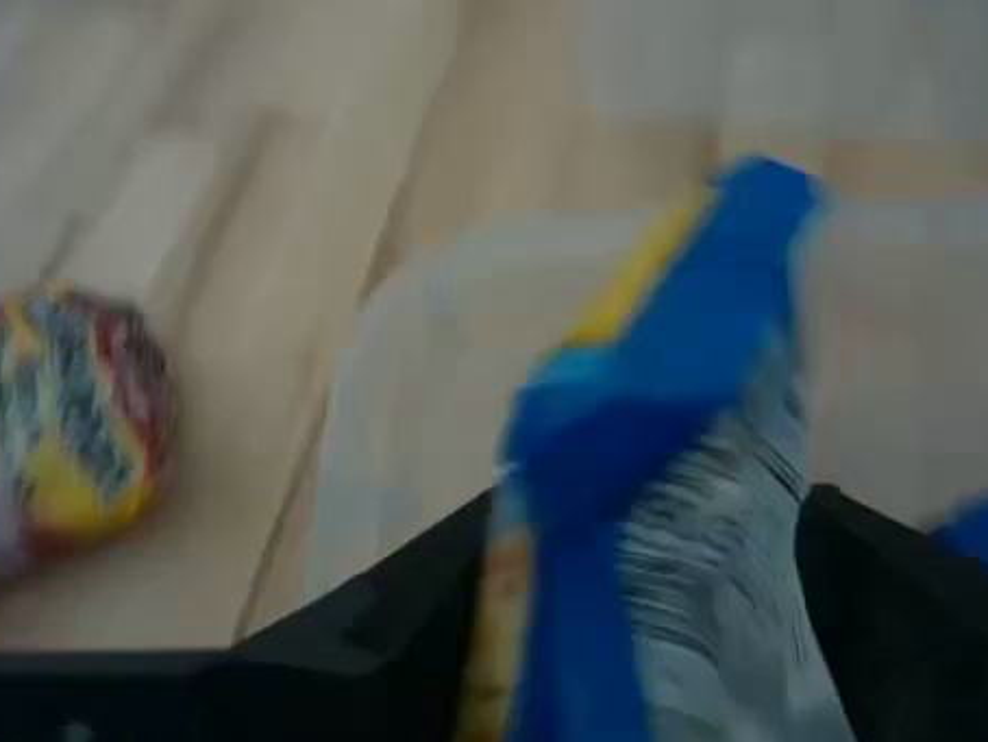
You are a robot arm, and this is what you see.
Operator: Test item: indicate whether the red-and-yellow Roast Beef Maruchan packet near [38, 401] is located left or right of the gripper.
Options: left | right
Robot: left
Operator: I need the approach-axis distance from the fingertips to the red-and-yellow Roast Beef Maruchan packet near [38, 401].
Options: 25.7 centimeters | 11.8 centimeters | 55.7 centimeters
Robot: 11.8 centimeters
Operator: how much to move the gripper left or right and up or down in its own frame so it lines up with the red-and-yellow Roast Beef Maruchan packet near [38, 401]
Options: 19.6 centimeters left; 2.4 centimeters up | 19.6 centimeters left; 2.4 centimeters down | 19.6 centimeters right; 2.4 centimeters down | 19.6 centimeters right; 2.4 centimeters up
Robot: 19.6 centimeters left; 2.4 centimeters down
